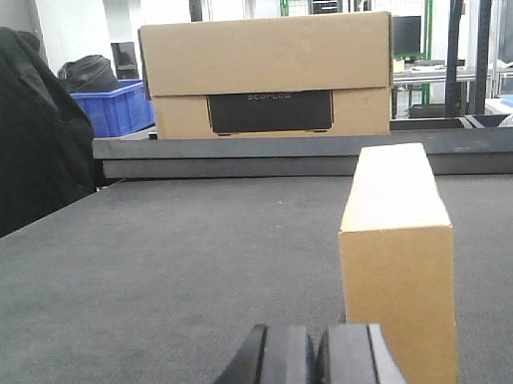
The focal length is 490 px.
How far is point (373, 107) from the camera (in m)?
0.941
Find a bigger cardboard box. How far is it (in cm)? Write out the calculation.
Pixel: (265, 75)
Edges: (145, 78), (391, 72)
Apparent size = sqrt((391 - 145)^2 + (78 - 72)^2) = 246 px
Physical size ≈ 47.4 cm
Distance from the camera = focal length * physical size / apparent size = 490 * 47.4 / 246 = 94.4 cm
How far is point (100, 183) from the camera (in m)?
1.236
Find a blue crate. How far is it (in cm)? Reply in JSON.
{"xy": [108, 107], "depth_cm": 164.3}
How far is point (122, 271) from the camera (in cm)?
59.1
